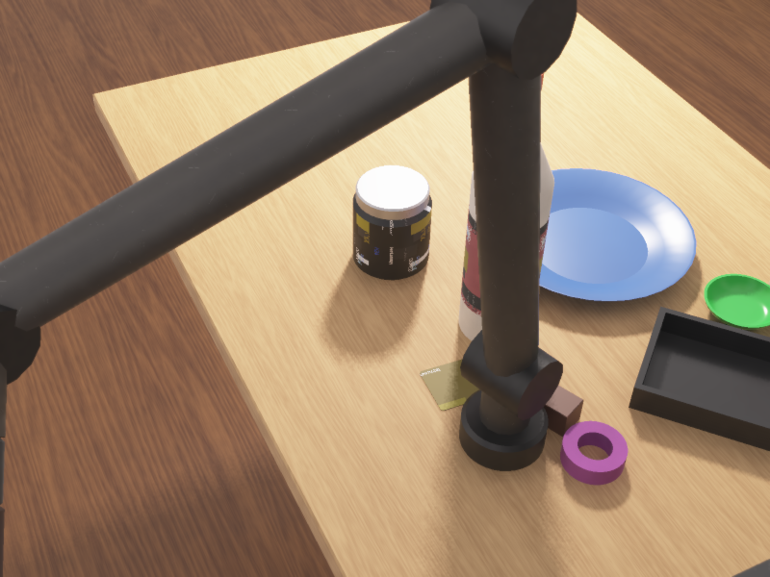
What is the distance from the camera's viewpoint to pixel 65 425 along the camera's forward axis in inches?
79.68

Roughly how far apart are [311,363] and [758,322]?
1.522 feet

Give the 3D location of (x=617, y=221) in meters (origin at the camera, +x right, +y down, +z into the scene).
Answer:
(0.266, -0.076, 1.231)

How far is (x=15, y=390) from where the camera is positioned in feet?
6.838

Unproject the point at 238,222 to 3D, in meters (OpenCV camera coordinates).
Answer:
(-0.167, -0.075, 1.224)

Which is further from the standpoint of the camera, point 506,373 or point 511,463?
point 511,463

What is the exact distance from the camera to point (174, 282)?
2.317 meters

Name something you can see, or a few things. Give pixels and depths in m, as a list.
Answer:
- plate [613, 238]: 1.210 m

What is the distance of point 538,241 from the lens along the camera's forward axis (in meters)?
0.800

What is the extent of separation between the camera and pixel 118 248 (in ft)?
2.116

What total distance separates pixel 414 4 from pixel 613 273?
2.230 metres

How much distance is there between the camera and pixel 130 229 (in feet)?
2.110

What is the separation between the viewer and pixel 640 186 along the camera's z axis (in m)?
1.250

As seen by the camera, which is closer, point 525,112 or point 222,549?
point 525,112

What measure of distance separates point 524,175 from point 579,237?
0.497 m

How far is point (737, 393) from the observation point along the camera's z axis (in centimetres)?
104.4

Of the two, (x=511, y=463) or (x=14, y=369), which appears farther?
(x=511, y=463)

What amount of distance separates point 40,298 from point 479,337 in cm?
40.2
